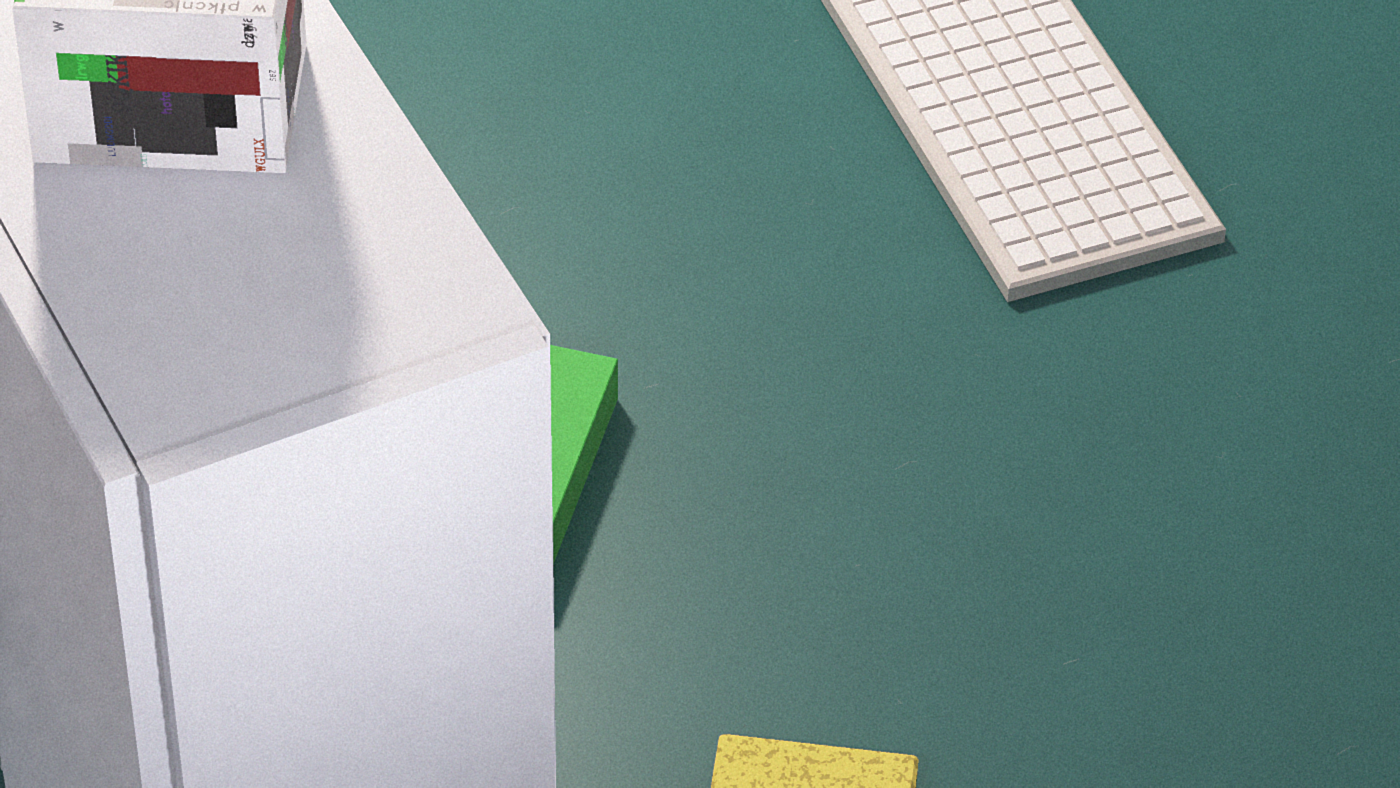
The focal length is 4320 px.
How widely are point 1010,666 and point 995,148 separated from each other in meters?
0.358

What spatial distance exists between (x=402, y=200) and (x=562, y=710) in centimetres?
52.9

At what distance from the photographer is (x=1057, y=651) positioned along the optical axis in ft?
7.091

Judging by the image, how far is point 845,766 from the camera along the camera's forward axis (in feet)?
6.784

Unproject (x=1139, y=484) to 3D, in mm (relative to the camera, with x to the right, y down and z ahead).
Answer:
(228, 47, 2240)

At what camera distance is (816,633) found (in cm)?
216.7

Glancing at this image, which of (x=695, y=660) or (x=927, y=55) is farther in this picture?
(x=927, y=55)

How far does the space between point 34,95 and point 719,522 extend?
0.658m

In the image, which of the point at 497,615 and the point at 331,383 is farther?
the point at 497,615

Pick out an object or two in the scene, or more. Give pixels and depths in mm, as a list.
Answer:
- box (161, 81): 1632 mm

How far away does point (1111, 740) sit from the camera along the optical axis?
212.3cm

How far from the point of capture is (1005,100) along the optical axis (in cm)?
241.4

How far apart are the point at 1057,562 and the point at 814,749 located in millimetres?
199

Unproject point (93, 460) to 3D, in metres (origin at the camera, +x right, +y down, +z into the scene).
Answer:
(-0.219, 0.024, 1.561)

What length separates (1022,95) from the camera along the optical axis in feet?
7.930

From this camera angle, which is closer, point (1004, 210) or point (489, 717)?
point (489, 717)

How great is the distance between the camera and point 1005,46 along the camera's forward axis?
96.25 inches

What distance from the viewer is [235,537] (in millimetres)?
1594
